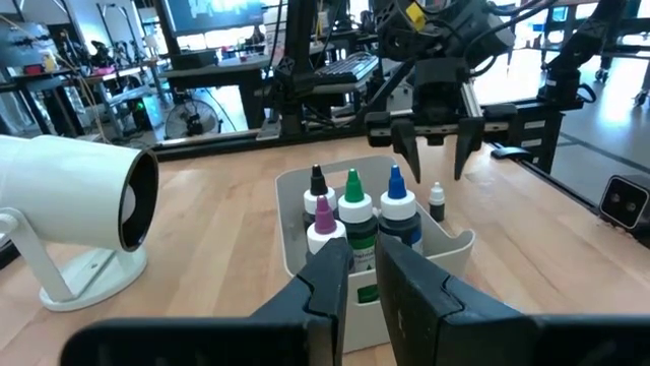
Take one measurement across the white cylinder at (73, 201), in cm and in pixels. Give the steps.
True size ≈ 9.5 cm
Opposite edges: (69, 242), (81, 141)
Apparent size = √((81 − 69)² + (242 − 141)²) = 102 px
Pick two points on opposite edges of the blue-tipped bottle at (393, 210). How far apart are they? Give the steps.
True size ≈ 2.8 cm
Opposite edges: (381, 211), (416, 209)
Apparent size = √((416 − 381)² + (211 − 209)²) = 35 px
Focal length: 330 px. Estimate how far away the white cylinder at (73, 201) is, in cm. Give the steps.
Depth = focal length × true size ÷ apparent size = 330 × 9.5 ÷ 102 = 30.7 cm
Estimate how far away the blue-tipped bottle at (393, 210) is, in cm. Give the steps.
Depth = focal length × true size ÷ apparent size = 330 × 2.8 ÷ 35 = 26.4 cm
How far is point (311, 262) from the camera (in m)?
0.084
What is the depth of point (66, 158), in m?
0.297
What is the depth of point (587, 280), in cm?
28.9
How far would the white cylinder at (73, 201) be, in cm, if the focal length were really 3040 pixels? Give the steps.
Depth = focal length × true size ÷ apparent size = 3040 × 9.5 ÷ 102 = 283.1 cm
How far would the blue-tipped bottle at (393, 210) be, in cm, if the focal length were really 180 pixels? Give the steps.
Depth = focal length × true size ÷ apparent size = 180 × 2.8 ÷ 35 = 14.4 cm
